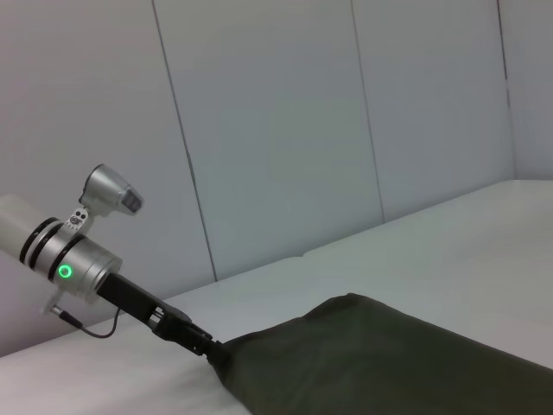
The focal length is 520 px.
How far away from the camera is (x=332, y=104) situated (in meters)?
1.01

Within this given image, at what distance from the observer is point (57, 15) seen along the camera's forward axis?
77.3 centimetres

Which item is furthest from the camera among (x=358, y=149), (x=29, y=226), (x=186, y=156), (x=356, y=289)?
(x=358, y=149)

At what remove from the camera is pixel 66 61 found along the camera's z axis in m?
0.78

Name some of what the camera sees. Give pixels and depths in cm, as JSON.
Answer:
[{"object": "shirt", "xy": [371, 364], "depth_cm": 52.5}]

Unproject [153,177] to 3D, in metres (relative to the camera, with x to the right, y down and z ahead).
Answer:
(-0.211, -0.053, 0.863)

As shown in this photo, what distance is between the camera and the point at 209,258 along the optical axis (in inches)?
36.34

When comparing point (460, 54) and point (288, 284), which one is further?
point (460, 54)

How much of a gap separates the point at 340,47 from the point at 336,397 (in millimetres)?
715

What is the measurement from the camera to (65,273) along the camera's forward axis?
19.86 inches

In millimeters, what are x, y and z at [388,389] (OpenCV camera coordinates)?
(97, 162, 477)

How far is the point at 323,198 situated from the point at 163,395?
0.55 m

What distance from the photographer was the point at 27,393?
0.63 m

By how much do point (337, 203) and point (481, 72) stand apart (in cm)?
47.1

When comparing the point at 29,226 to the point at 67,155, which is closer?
the point at 29,226

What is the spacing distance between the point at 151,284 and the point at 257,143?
12.10 inches

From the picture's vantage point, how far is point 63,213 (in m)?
0.81

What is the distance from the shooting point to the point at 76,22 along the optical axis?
2.576ft
